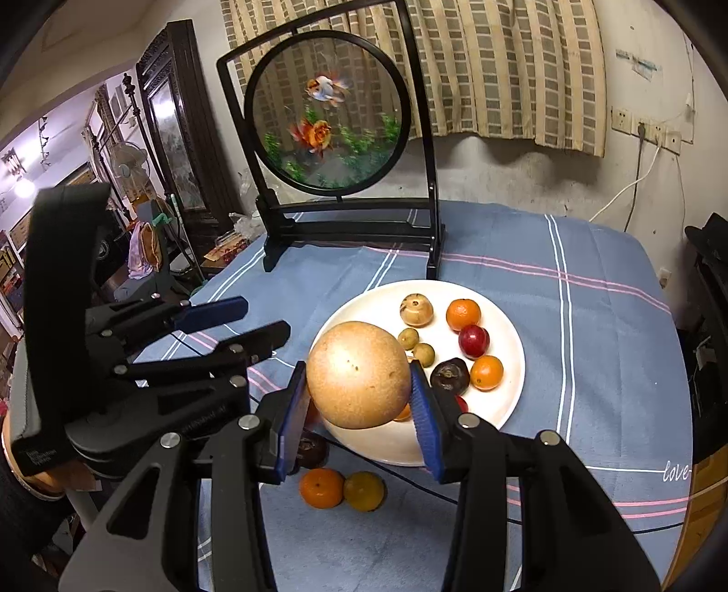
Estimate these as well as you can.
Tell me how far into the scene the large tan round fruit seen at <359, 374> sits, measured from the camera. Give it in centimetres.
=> 10.0
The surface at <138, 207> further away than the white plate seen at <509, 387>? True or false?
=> true
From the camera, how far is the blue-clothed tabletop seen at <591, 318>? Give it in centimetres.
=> 28.9
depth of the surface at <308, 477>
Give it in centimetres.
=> 22.8
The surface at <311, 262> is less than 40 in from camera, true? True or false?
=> true
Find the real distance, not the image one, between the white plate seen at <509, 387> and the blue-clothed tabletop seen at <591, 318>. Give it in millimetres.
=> 176
